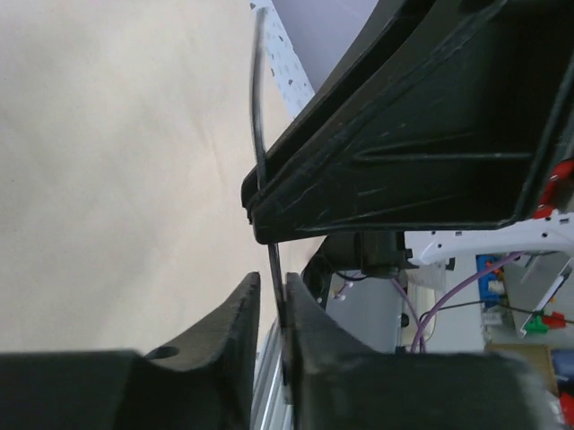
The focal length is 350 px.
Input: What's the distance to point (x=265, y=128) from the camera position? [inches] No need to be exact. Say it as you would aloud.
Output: Eighteen inches
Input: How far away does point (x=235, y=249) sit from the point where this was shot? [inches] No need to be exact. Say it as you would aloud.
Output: Fifteen inches
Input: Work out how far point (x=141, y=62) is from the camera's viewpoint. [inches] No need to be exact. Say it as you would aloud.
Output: Twelve inches
